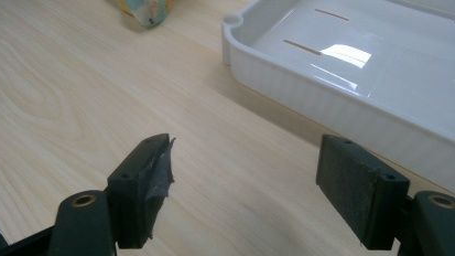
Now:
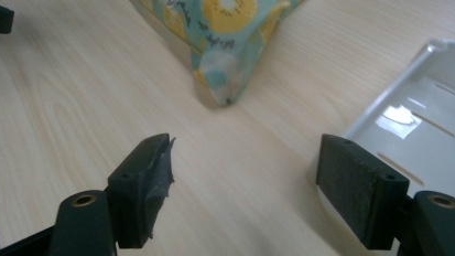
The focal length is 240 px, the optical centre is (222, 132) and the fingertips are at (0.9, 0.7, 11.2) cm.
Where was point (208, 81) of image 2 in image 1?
[128, 3]
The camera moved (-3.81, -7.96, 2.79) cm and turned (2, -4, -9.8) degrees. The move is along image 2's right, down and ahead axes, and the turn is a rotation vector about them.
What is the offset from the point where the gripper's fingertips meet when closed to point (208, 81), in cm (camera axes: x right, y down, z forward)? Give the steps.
Match in image 1: (128, 3)
Lens distortion: small
With the camera's turn undone = (128, 3) rotated by (-2, 4, 9.8) degrees = (170, 4)
Shift in y = 4 - 81 = -77 px
Pixels from centre = 4 - 132 = -128 px
Depth = (focal length × move down - pixels from centre × move ahead) / shift = (240 × (-7.96) - (-128) × 2.79) / (-77) = (-1910.4 - (-357.12)) / (-77) = -1553.28 / (-77) = 20.2 cm
Right of the camera = (x - centre x) × depth / focal length = (208 - 222) × 20.2 / 240 = -1.2 cm
Down from the camera = (y - centre y) × depth / focal length = (81 - 132) × 20.2 / 240 = -4.3 cm
From the fingertips = (right, down, depth) - fingertips = (-1.2, -4.3, 20.2) - (0.9, 0.7, 11.2) = (-2.1, -5.0, 9.0) cm
Between the fingers? no
